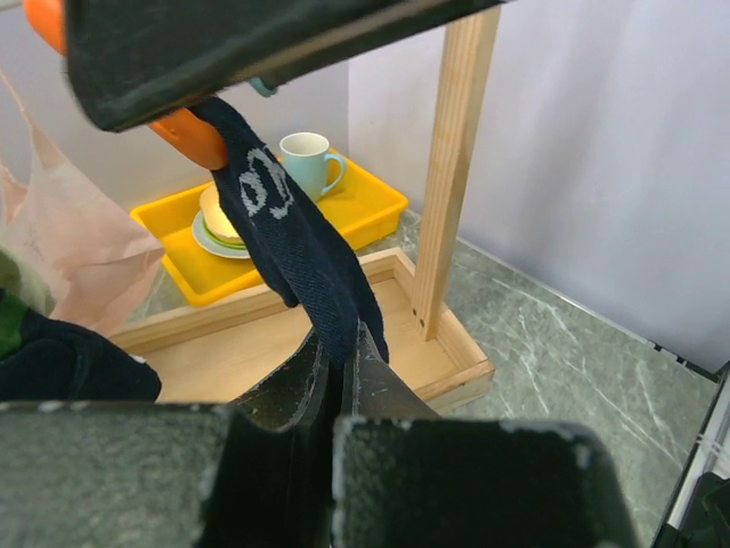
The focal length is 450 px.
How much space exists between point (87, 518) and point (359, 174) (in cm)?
78.1

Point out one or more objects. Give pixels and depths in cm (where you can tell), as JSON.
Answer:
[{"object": "mug", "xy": [306, 160], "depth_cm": 74.2}, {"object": "yellow tray", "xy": [365, 211]}, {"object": "navy patterned sock", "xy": [291, 240], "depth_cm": 11.6}]

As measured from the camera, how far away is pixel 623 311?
0.65m

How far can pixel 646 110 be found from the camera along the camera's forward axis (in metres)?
0.51

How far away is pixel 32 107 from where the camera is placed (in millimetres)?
532

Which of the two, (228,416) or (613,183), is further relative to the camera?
(613,183)

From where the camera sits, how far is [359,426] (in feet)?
0.11

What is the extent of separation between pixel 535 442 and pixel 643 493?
55.4 centimetres

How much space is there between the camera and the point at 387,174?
85.4 centimetres

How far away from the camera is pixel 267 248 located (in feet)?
0.40

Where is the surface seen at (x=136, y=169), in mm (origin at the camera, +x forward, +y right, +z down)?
(663, -340, -160)

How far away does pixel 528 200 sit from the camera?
26.40 inches

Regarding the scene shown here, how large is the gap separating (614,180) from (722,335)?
0.24 metres

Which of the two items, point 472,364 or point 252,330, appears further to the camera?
point 252,330

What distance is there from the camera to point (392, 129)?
789 millimetres

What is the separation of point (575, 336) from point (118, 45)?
0.64m

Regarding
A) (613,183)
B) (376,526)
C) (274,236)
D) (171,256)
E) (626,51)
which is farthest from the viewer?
(171,256)

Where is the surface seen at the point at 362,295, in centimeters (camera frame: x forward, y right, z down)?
(13.5, 0.0, 0.5)
